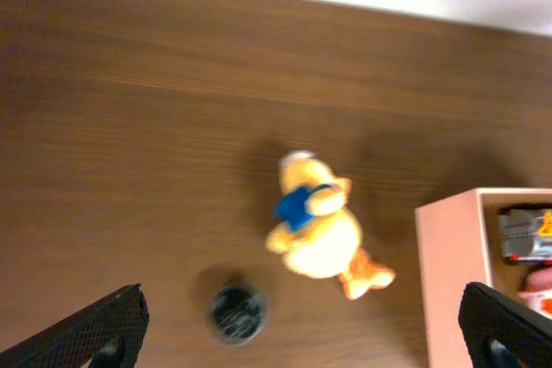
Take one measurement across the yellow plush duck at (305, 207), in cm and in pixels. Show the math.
Actual size ≈ 15.7 cm
Edge pixels: (282, 159), (349, 298)
Apparent size = sqrt((349 - 282)^2 + (298 - 159)^2) = 154 px
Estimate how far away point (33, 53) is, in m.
0.350
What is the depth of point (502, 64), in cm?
45.2
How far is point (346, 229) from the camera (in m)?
0.298
